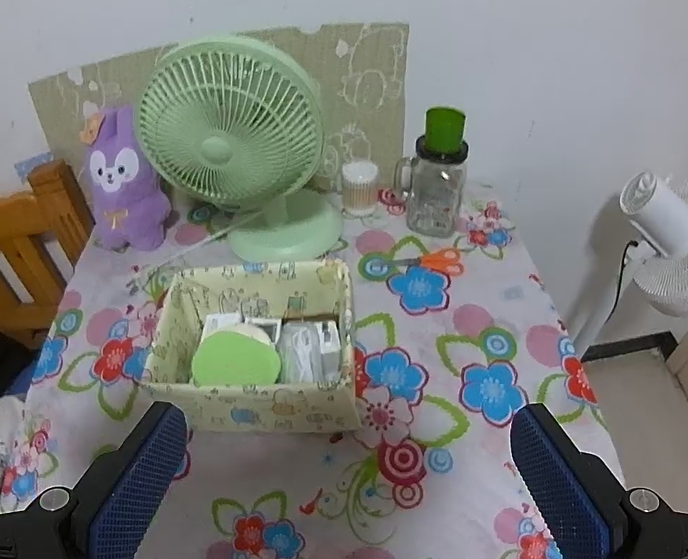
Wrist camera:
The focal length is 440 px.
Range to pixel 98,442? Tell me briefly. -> Depth: 42.0 cm.
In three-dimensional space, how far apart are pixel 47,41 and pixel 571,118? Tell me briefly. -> ~87.4 cm
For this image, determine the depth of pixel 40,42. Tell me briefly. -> About 47.4 cm.
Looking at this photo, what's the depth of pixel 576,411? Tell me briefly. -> Depth: 43.0 cm.
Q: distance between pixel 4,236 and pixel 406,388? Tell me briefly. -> Straight line: 77.8 cm.
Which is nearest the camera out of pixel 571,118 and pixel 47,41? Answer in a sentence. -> Pixel 47,41 is closest.
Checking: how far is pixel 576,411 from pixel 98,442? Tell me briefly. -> Just about 54.9 cm.
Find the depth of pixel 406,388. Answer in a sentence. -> I'd estimate 46.8 cm.
